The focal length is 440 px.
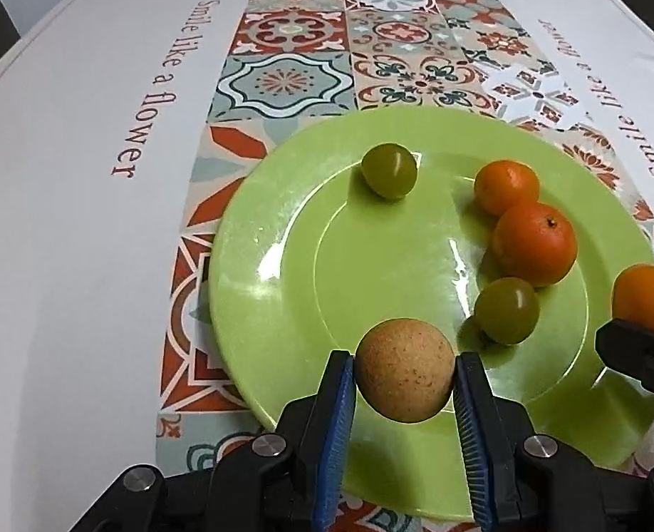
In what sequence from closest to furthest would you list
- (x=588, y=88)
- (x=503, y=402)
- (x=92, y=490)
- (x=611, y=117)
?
(x=503, y=402) < (x=92, y=490) < (x=611, y=117) < (x=588, y=88)

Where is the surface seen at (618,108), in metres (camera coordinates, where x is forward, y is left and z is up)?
(0.306, -0.253, 0.142)

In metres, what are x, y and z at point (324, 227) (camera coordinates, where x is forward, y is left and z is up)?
(0.207, 0.001, 0.018)

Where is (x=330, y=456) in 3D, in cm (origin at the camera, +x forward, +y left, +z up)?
(7.8, 0.0, -3.6)

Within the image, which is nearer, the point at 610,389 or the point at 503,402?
the point at 503,402

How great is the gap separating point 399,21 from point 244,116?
0.670 feet

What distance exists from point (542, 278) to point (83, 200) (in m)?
0.249

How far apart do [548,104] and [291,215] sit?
234 mm

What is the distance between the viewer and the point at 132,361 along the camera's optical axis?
17.6cm

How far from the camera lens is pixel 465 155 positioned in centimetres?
23.2

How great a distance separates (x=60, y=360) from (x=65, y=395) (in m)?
0.018

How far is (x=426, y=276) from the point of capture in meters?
0.196

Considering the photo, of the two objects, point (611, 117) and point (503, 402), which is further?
point (611, 117)

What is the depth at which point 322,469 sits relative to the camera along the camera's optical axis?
72 millimetres

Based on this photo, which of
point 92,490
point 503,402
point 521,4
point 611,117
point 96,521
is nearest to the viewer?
point 96,521

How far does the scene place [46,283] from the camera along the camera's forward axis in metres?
0.197

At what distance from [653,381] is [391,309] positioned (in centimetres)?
11.1

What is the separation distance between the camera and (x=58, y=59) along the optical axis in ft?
1.104

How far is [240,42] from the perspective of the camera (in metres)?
0.333

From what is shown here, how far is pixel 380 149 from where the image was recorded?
0.685 ft

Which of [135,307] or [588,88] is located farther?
[588,88]

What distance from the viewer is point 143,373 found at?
6.81 inches

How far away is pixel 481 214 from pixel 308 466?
0.178 metres
